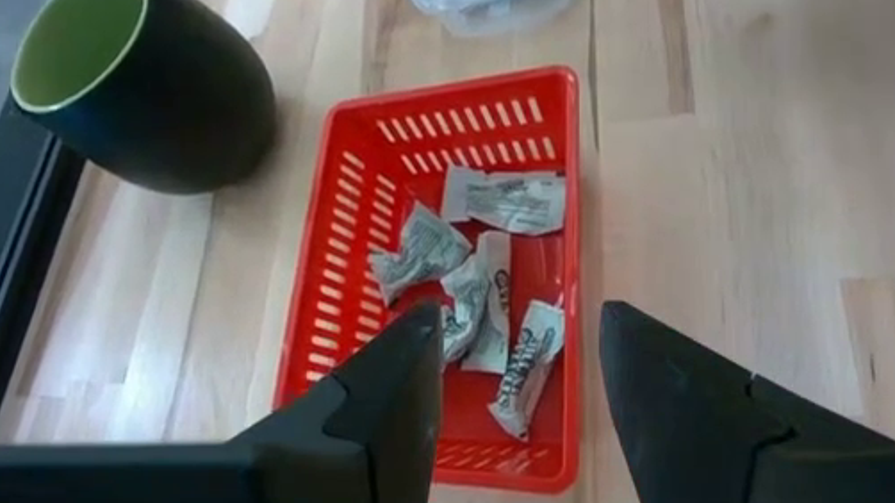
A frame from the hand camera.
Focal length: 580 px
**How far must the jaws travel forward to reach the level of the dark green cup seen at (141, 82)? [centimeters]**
About 16.8 cm.

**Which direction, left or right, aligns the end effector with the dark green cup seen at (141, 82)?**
Left.

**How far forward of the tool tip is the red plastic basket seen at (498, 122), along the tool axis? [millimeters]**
About 154 mm.

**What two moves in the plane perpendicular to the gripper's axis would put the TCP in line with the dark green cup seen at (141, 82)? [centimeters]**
Left 15.9 cm and up 2.7 cm.

